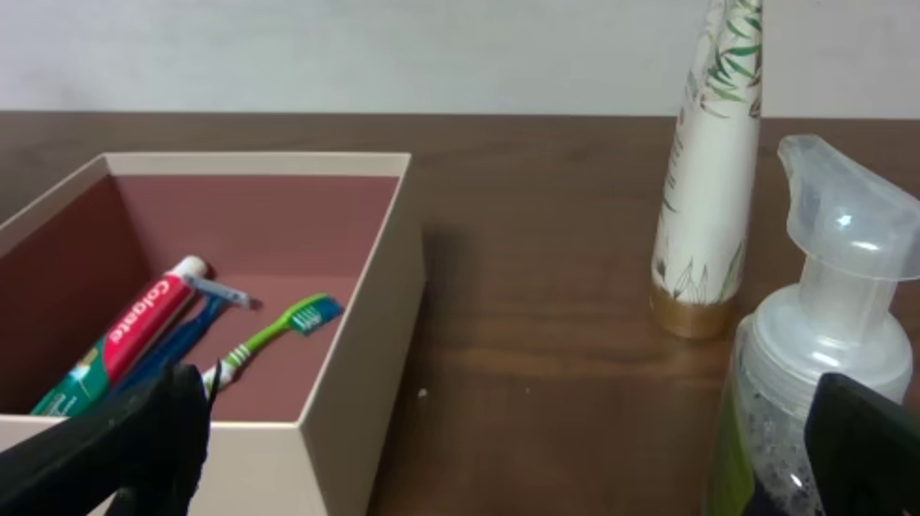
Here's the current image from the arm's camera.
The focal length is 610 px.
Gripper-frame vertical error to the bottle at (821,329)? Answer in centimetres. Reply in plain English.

The TCP, moving up or down in gripper coordinates to center on the bottle at (821,329), needs to go 2.8 cm down.

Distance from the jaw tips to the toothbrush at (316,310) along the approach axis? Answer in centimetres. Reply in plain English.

The remaining forward travel before the fingers are even with the toothbrush at (316,310) is 22.5 cm.

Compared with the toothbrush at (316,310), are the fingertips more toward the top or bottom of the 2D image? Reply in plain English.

The fingertips are closer to the bottom edge than the toothbrush at (316,310).

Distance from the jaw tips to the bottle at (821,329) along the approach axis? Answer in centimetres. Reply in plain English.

The remaining forward travel before the fingers are even with the bottle at (821,329) is 6.0 cm.

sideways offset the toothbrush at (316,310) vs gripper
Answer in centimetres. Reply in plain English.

The horizontal offset in the image from the tool tip to the toothbrush at (316,310) is 11.2 cm to the left.

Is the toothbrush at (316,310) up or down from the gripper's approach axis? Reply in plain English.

To aim directly at the toothbrush at (316,310), the end effector must shift, in its own frame, down.

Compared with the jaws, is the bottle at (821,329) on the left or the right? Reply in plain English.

Relative to my fingers, the bottle at (821,329) is on my right.

